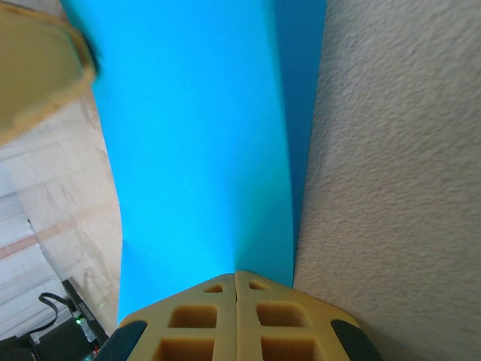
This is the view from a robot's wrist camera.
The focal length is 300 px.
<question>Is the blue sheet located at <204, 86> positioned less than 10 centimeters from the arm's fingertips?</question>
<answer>Yes</answer>
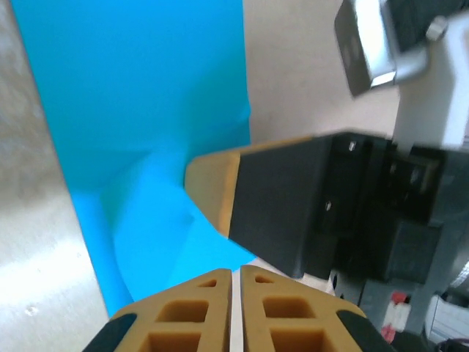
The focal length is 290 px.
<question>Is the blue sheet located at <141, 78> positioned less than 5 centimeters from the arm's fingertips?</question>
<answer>No</answer>
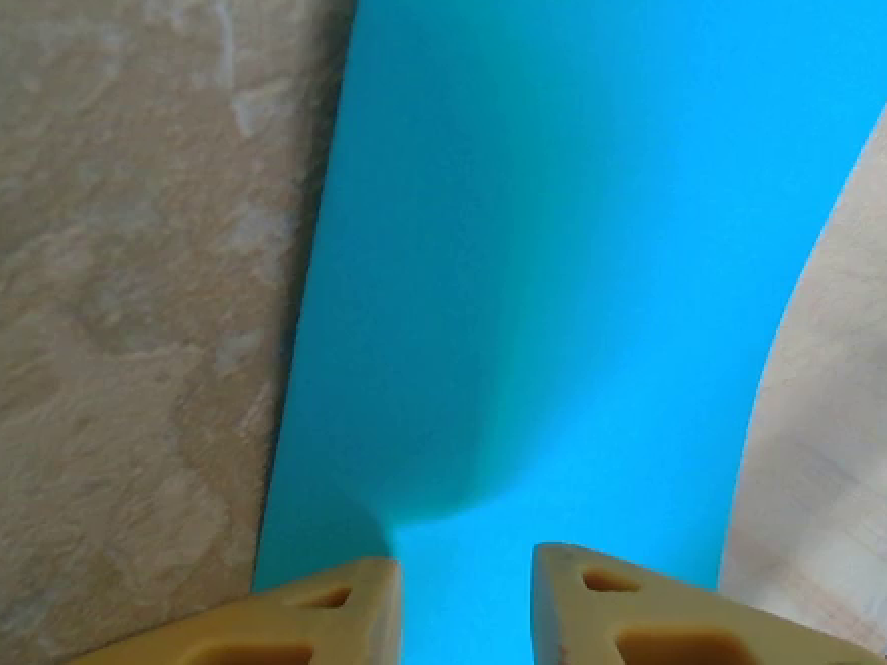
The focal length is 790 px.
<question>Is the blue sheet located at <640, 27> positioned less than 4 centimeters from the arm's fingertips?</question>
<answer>No</answer>
